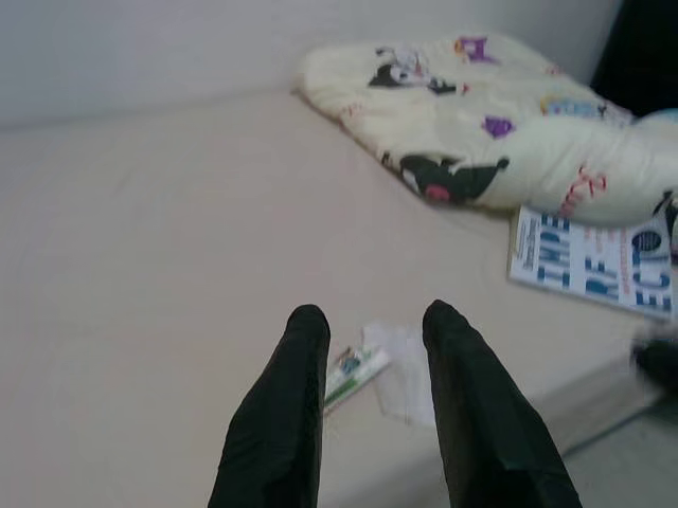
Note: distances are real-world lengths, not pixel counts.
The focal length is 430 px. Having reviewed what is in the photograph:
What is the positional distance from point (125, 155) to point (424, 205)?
0.558m

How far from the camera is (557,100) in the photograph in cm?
91.0

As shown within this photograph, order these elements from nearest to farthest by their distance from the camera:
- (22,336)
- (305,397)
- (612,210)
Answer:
(305,397) → (22,336) → (612,210)

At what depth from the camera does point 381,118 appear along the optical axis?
81.0cm

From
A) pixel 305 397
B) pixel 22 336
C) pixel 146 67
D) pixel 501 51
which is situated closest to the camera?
pixel 305 397

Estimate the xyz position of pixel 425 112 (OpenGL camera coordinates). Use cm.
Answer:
(15.2, 25.7, -79.3)

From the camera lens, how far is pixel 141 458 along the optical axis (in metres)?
0.407

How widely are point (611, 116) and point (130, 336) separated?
0.956m

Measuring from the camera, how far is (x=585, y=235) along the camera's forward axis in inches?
24.11

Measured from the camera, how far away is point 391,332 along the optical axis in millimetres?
500

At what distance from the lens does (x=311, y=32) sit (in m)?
0.953

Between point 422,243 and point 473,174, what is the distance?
13.0 centimetres

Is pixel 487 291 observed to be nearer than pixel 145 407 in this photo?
No

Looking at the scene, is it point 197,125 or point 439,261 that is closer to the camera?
point 439,261

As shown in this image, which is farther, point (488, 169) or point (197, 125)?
point (197, 125)

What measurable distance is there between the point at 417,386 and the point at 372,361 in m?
0.054

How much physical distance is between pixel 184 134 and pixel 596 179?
2.365 feet

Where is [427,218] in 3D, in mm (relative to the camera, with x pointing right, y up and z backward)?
(130, 51, -665)

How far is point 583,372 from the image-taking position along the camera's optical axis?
1.583ft

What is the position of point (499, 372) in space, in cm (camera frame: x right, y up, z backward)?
(2.8, -2.2, -7.7)

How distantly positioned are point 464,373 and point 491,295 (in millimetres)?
507

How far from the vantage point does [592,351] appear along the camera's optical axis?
19.59 inches

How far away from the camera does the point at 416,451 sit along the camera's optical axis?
1.379 ft
